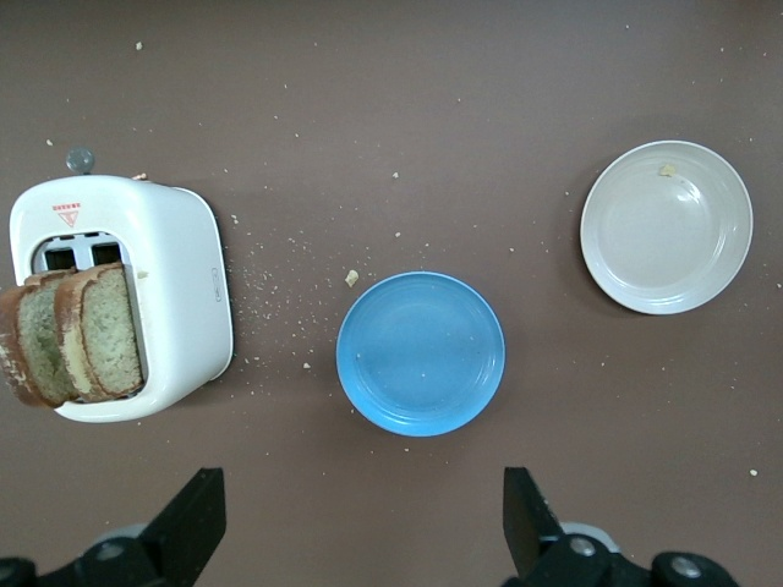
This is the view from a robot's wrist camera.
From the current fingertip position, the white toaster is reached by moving 25.7 cm left, 10.8 cm up and 25.0 cm forward.
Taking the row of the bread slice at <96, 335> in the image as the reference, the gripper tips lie below it.
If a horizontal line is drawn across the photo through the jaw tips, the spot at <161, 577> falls below it.
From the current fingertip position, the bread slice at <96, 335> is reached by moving 22.6 cm left, 1.5 cm up and 20.7 cm forward.
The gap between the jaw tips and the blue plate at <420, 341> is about 41.1 cm.
